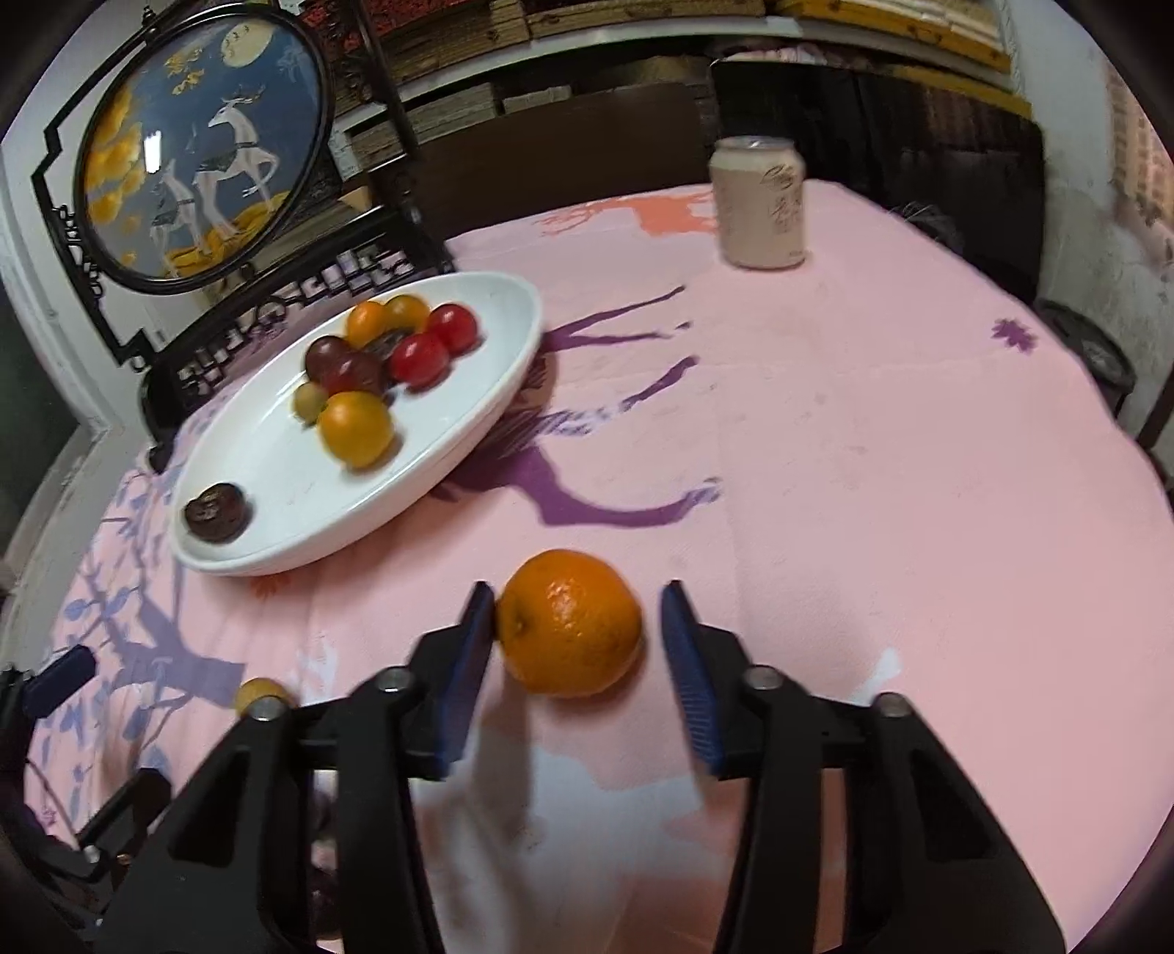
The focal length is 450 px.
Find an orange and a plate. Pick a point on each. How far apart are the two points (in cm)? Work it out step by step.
Orange: at (569, 624), depth ≈ 10.5 cm
Plate: at (293, 478), depth ≈ 21.8 cm
Offset in the image plane ≈ 16.4 cm
Depth offset = 21.8 − 10.5 = 11.3 cm
Distance = √(offset in the image plane² + depth offset²) = √(16.4² + 11.3²) = 19.9 cm
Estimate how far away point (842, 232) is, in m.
0.291
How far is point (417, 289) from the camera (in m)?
0.305
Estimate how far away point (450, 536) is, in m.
0.173
